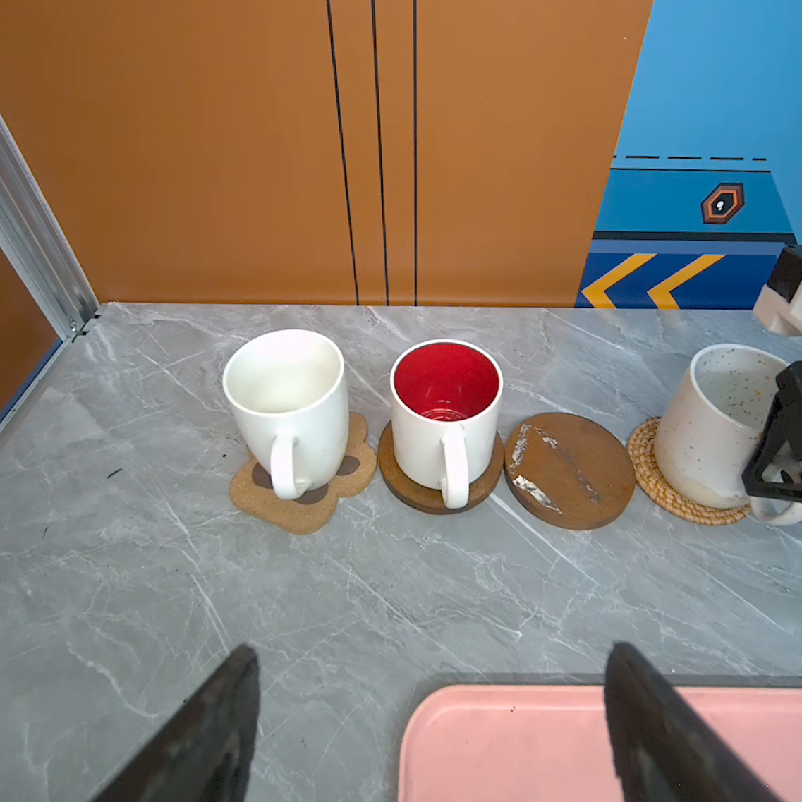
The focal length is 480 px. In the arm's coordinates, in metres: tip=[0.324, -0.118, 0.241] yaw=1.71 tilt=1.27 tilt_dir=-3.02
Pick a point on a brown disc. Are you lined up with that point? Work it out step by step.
Brown disc: at (416, 492)
Where the gripper would land if lowered vertically: below the picture
Offset right in the picture ≈ 0.002 m
Offset up in the picture ≈ 0.195 m
Picture right, in the arm's axes = (cos(yaw), sin(yaw)) = (cos(1.71), sin(1.71)) = (-0.139, 0.990)
Picture up, in the arm's axes = (-sin(yaw), cos(yaw)) = (-0.990, -0.139)
Move = offset right × picture right + offset up × picture up = 0.002 × (-0.139, 0.990) + 0.195 × (-0.990, -0.139) = (-0.193, -0.025) m
New position = tip + move = (0.324, -0.118) + (-0.193, -0.025) = (0.131, -0.143) m
Length of the move = √((-0.193)² + (-0.025)²) = 0.195 m
Lined up (within 0.02 m)? 0.195 ≥ 0.02, so no
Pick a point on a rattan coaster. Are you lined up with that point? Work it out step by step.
Rattan coaster: at (652, 477)
Where the gripper would land if lowered vertically: below the picture
Offset right in the picture ≈ 0.204 m
Offset up in the picture ≈ 0.214 m
Picture right, in the arm's axes = (cos(yaw), sin(yaw)) = (cos(1.71), sin(1.71)) = (-0.139, 0.990)
Picture up, in the arm's axes = (-sin(yaw), cos(yaw)) = (-0.990, -0.139)
Move = offset right × picture right + offset up × picture up = 0.204 × (-0.139, 0.990) + 0.214 × (-0.990, -0.139) = (-0.240, 0.172) m
New position = tip + move = (0.324, -0.118) + (-0.240, 0.172) = (0.084, 0.054) m
Length of the move = √((-0.240)² + 0.172²) = 0.295 m
Lined up (within 0.02 m)? 0.295 ≥ 0.02, so no
